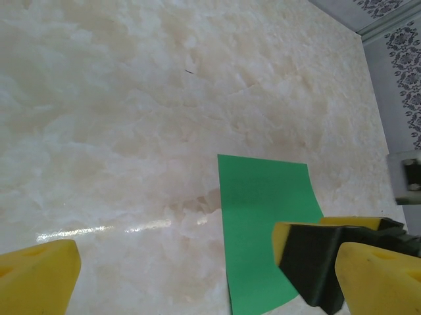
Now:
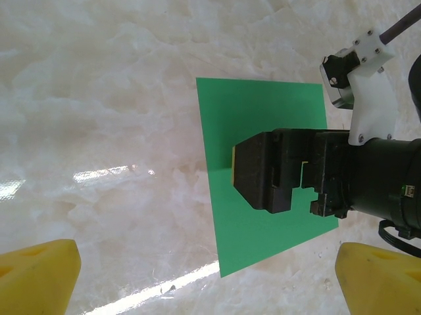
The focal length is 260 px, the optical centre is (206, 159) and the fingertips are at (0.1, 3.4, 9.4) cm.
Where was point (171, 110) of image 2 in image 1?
[165, 157]
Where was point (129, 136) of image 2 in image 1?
[130, 176]
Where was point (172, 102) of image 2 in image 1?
[166, 151]
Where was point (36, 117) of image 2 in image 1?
[58, 156]
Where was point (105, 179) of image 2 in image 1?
[108, 211]
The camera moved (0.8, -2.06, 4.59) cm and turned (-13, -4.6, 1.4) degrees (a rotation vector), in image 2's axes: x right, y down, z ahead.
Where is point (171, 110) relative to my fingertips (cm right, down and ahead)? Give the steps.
In image 1: (165, 157)
Lens distortion: small
Corrected for the turn = (165, 157) rotated by (13, 4.6, -1.4) degrees = (185, 98)
Disparity in x = 185 - 171 = 14 px
Pixels from centre = 185 - 206 = -21 px
Depth = (focal length × move right - pixels from centre × move ahead) / disparity = (260 × 0.8 - (-21) × 4.59) / 14 = (208 - (-96.39)) / 14 = 304.39 / 14 = 21.7 cm
Right of the camera = (x - centre x) × depth / focal length = (171 - 206) × 21.7 / 260 = -2.9 cm
Down from the camera = (y - centre y) × depth / focal length = (110 - 159) × 21.7 / 260 = -4.1 cm
Offset = (right, down, depth) - fingertips = (-2.9, -4.1, 21.7) - (0.1, 3.4, 9.4) = (-3.0, -7.5, 12.3) cm
Between the fingers? no
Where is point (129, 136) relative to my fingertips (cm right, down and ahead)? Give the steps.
In image 1: (130, 176)
Lens distortion: small
Corrected for the turn = (130, 176) rotated by (13, 4.6, -1.4) degrees = (151, 118)
Disparity in x = 151 - 129 = 22 px
Pixels from centre = 151 - 206 = -55 px
Depth = (focal length × move right - pixels from centre × move ahead) / disparity = (260 × 0.8 - (-55) × 4.59) / 22 = (208 - (-252.45)) / 22 = 460.45 / 22 = 20.9 cm
Right of the camera = (x - centre x) × depth / focal length = (129 - 206) × 20.9 / 260 = -6.2 cm
Down from the camera = (y - centre y) × depth / focal length = (136 - 159) × 20.9 / 260 = -1.8 cm
Offset = (right, down, depth) - fingertips = (-6.2, -1.8, 20.9) - (0.1, 3.4, 9.4) = (-6.3, -5.2, 11.5) cm
Between the fingers? no
